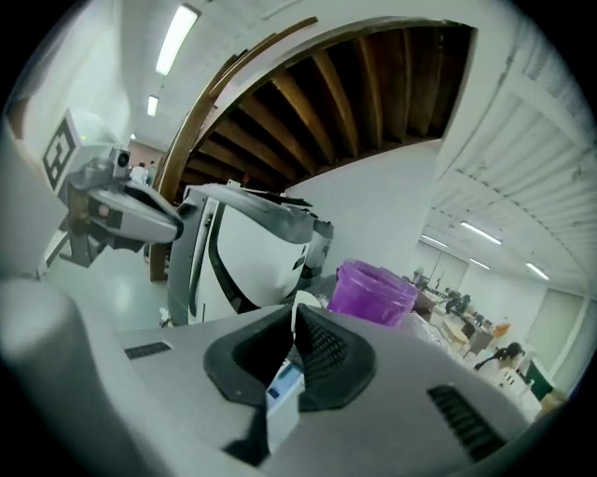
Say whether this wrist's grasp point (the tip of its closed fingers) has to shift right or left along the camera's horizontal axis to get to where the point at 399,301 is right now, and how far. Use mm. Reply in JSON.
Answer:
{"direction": "right", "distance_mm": 172}

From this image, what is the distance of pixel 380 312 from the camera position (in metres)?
0.199

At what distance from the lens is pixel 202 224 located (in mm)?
508

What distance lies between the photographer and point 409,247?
1349mm

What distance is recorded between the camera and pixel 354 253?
5.262 ft

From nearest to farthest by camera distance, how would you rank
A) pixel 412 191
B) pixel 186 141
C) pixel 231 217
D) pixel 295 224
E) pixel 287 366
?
pixel 287 366 → pixel 231 217 → pixel 295 224 → pixel 186 141 → pixel 412 191

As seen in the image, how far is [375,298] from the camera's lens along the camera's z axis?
0.202 meters

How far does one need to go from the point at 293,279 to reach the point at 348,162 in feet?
4.897

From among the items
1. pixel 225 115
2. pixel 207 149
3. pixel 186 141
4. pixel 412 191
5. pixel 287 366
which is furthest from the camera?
pixel 412 191

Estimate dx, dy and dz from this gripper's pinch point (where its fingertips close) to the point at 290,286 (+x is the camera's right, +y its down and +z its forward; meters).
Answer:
(-0.035, 0.200, 0.572)

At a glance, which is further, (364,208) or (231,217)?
(364,208)

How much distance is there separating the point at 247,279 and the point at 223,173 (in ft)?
4.745

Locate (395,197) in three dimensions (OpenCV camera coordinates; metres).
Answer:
(1.072, -0.421, 1.351)

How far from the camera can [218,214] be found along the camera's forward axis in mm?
486

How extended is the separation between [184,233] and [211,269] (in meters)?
0.251

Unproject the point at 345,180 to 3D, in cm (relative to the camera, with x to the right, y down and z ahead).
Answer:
(55.2, -66.2, 156.1)

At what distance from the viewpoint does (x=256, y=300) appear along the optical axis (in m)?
0.502

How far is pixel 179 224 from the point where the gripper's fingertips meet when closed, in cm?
14.1

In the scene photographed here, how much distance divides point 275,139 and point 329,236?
3.281ft

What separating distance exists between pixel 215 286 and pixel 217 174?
4.527 feet

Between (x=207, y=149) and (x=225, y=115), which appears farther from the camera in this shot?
(x=207, y=149)

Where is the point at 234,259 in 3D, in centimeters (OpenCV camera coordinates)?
(-23.5, 8.6, 48.3)

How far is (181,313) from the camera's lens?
54.6 centimetres

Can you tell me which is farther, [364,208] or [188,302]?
[364,208]

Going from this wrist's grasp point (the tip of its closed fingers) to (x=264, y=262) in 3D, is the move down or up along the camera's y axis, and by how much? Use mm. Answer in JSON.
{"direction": "down", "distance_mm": 41}

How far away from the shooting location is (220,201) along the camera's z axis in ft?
1.594

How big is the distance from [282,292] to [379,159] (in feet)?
5.500
